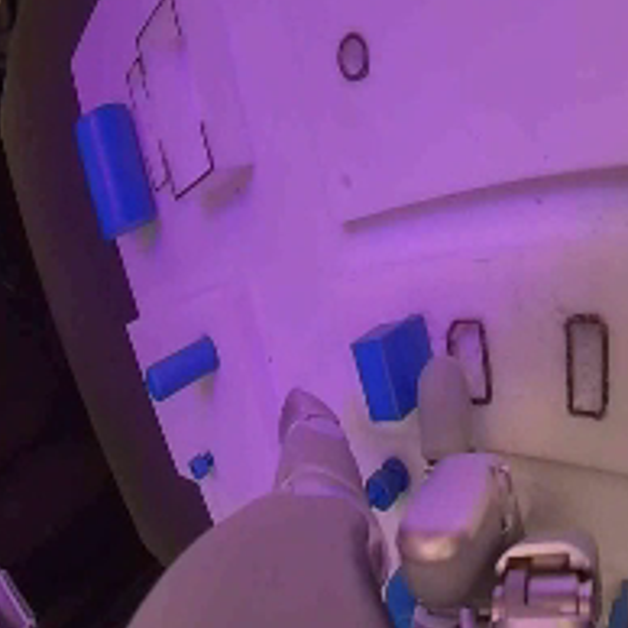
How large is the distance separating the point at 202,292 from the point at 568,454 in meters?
0.195

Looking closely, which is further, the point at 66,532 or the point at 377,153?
the point at 66,532

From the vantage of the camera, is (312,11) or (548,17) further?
(312,11)

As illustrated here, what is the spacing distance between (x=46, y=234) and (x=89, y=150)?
31.7 centimetres

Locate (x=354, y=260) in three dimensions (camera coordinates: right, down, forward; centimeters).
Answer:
(1.5, -1.6, 16.9)

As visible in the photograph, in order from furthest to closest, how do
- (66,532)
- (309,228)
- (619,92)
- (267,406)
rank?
(66,532), (267,406), (309,228), (619,92)

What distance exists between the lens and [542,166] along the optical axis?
0.350 feet

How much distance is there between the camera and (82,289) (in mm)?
443

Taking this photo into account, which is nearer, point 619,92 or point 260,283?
point 619,92

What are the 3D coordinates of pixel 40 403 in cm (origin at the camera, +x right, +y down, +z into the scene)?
(-58.3, 11.1, 84.9)

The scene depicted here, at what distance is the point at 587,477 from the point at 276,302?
0.144m

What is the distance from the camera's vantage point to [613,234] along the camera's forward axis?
0.101 m

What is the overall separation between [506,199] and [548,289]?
25mm

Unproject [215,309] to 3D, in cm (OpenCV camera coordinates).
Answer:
(-5.1, -0.3, 23.3)

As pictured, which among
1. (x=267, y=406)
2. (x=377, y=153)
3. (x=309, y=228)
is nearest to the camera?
(x=377, y=153)

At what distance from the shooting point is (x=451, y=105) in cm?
12.1

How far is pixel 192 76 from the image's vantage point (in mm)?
181

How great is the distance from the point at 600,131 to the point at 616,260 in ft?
0.090

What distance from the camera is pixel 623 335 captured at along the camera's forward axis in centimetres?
10.1

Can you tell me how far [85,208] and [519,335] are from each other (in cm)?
37.1

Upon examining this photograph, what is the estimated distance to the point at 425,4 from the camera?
0.391 ft

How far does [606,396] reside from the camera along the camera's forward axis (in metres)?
0.106

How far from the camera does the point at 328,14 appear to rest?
14.3 cm
